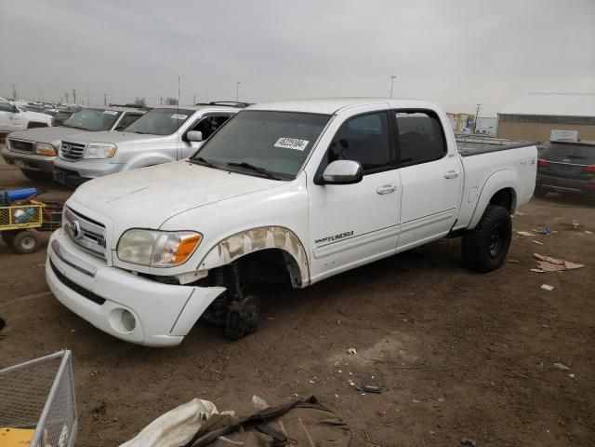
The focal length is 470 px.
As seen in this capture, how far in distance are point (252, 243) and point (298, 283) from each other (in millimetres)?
610

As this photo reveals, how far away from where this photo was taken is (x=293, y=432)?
2.35 meters

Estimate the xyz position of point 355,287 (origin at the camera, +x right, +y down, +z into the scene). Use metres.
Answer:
(0.59, 0.64, 4.79)

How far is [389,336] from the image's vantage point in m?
3.82

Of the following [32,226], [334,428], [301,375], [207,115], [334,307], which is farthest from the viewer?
[207,115]

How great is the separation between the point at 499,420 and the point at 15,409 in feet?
8.98

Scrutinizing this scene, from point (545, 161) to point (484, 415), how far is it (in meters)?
9.92

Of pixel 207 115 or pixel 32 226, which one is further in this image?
pixel 207 115

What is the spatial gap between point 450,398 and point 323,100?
284 cm

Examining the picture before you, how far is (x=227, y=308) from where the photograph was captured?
3475 mm

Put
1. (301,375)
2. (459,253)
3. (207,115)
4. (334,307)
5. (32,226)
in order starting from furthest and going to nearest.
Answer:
1. (207,115)
2. (459,253)
3. (32,226)
4. (334,307)
5. (301,375)

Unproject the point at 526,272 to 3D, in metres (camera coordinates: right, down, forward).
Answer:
(2.68, 0.57, 5.56)

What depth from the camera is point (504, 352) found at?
3.65 metres

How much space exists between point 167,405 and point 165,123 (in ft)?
19.7

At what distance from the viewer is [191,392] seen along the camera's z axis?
116 inches

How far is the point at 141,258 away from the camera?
2.94 m

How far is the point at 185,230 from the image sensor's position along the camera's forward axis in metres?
2.93

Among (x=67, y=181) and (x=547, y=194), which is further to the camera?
(x=547, y=194)

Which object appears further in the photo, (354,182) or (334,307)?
(334,307)

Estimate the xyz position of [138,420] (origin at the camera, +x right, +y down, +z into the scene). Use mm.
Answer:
(-895, 1103, 2664)

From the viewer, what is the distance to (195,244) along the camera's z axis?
2945 mm

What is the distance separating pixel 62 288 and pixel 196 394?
49.9 inches

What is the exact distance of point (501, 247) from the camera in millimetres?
5547
